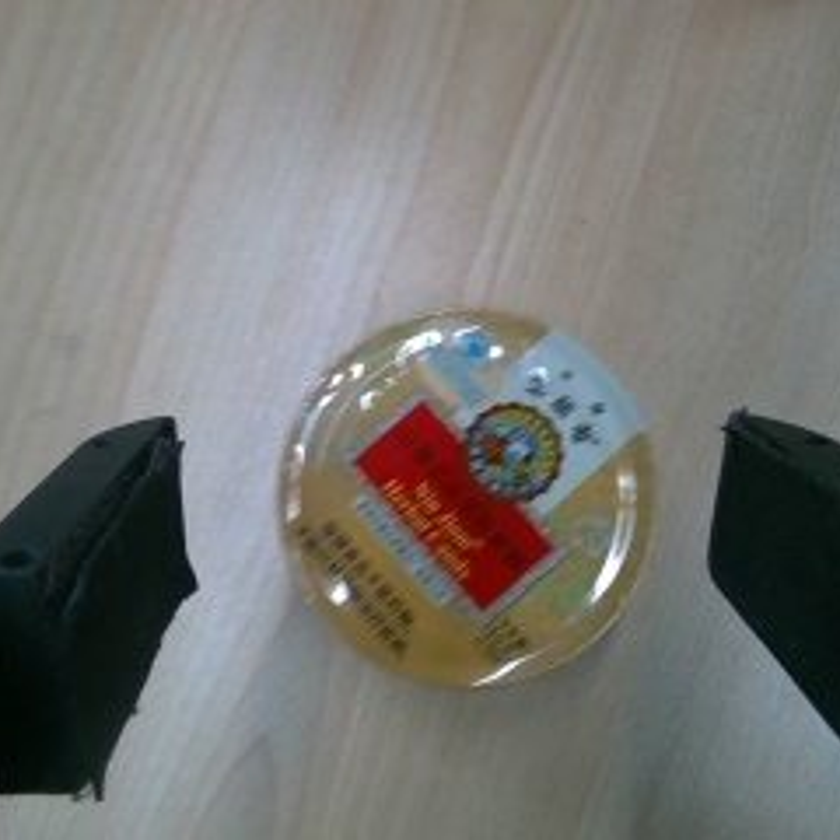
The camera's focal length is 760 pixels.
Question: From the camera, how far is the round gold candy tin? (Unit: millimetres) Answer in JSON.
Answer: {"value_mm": 137}

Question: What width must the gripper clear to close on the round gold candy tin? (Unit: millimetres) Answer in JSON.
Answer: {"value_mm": 66}

